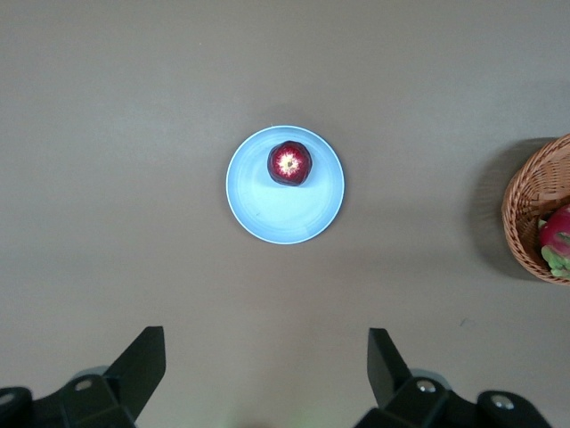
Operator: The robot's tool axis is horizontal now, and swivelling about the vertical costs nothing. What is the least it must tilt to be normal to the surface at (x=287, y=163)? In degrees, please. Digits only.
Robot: 88
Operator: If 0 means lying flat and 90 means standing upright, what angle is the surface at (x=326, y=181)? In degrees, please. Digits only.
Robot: 16
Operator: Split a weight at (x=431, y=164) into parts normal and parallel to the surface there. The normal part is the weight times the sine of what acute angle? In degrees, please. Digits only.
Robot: 90
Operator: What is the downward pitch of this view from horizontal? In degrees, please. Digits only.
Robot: 81
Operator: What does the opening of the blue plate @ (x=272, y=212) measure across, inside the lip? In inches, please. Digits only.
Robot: 7
